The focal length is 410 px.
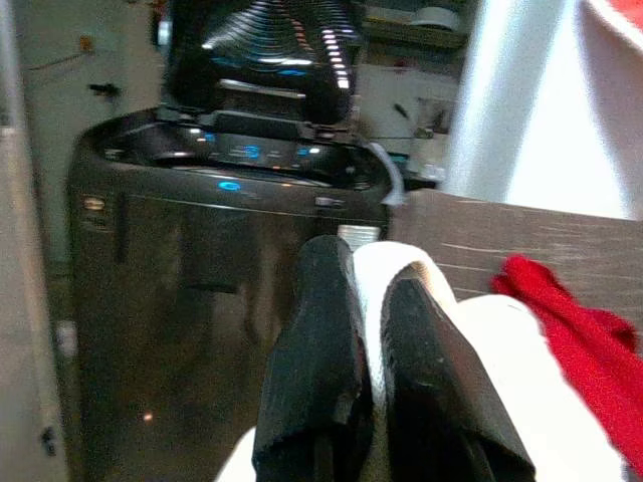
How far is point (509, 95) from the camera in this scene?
0.473 metres

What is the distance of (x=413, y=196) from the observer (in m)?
0.364

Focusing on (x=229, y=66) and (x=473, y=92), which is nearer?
(x=473, y=92)

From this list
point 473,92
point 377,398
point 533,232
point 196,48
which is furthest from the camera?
point 196,48

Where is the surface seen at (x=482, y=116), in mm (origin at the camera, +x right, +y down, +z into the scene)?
(207, -152, 524)

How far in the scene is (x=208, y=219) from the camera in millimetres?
589

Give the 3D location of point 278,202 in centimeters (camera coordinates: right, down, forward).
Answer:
(-6.2, -4.8, 59.2)

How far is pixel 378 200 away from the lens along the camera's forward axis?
602 mm

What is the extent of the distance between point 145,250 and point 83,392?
0.298 meters

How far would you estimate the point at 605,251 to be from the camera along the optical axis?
36.1 centimetres

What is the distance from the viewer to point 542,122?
1.411 ft

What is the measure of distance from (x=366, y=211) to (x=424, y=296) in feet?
1.713

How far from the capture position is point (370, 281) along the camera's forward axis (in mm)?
78

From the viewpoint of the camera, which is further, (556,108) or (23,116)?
(23,116)

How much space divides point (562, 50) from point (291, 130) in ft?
1.809

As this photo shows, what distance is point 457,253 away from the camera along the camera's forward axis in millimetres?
354

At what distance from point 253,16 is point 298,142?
0.829ft

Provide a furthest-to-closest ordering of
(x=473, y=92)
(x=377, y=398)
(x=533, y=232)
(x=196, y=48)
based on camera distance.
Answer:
(x=196, y=48)
(x=473, y=92)
(x=533, y=232)
(x=377, y=398)

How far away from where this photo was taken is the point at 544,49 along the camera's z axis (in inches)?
16.88

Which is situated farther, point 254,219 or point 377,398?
point 254,219

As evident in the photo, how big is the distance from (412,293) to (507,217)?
0.324 meters

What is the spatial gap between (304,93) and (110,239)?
480mm

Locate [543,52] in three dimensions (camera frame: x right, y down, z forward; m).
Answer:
(0.234, -0.194, 0.432)
